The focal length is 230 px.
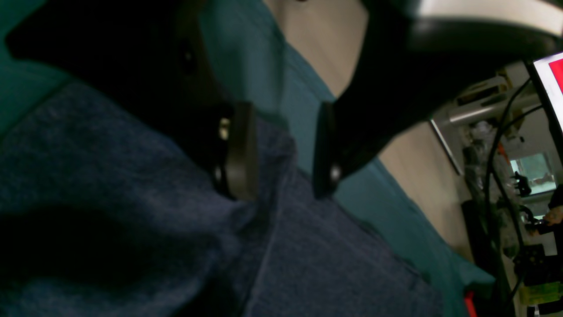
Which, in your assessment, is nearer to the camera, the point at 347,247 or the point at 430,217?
the point at 347,247

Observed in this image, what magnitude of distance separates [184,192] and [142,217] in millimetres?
19

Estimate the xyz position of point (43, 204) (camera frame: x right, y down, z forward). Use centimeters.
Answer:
(-9.1, 1.8, 9.0)

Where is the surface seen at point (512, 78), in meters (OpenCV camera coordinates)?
(1.069, -0.368, 1.065)

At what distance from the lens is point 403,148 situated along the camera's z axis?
40.7cm

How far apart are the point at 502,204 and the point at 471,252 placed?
26.7 cm

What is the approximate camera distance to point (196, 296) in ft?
0.36

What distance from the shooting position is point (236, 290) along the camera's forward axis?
0.400 feet

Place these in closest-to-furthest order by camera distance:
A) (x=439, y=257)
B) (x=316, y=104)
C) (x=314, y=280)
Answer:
1. (x=314, y=280)
2. (x=316, y=104)
3. (x=439, y=257)

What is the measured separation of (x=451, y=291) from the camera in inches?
13.45

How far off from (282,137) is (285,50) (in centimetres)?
10.6

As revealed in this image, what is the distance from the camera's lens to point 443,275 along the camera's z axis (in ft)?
1.11

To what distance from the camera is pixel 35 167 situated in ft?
0.30

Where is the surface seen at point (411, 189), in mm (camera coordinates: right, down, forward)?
(211, 50, 373)

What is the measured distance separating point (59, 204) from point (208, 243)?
6.3cm

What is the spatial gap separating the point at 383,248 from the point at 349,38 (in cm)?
32.5

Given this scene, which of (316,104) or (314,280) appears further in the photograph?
(316,104)

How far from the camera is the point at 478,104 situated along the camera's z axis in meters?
0.62

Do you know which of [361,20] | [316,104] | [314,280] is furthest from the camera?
[361,20]

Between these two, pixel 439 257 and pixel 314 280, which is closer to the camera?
pixel 314 280

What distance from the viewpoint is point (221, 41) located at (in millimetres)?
184

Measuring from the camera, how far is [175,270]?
10.7cm

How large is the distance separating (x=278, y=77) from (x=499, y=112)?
2.166 ft
